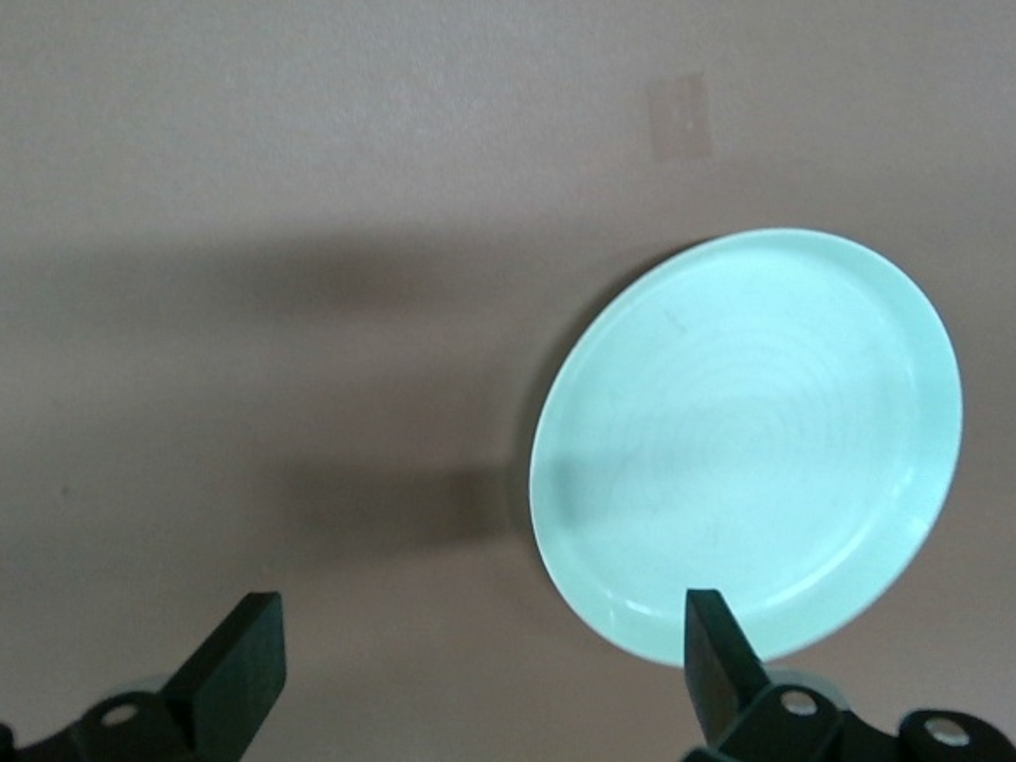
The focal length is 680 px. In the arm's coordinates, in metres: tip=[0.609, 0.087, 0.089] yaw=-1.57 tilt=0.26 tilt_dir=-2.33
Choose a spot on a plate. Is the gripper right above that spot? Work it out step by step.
Plate: at (750, 429)
Where the gripper would land: (449, 449)
Error right in the picture ~ 0.122 m
Error up in the picture ~ -0.004 m
Picture right, in the arm's axes = (cos(yaw), sin(yaw)) = (cos(-1.57), sin(-1.57)) = (0.001, -1.000)
Picture up, in the arm's axes = (-sin(yaw), cos(yaw)) = (1.000, 0.001)
Move = error right * picture right + error up * picture up = 0.122 * (0.001, -1.000) + (-0.004) * (1.000, 0.001) = (-0.004, -0.122) m
Goal = tip + move = (0.609, 0.087) + (-0.004, -0.122) = (0.605, -0.035) m
Length of the move = sqrt((-0.004)**2 + (-0.122)**2) = 0.122 m
Lined up (within 0.02 m)? 0.122 >= 0.02, so no
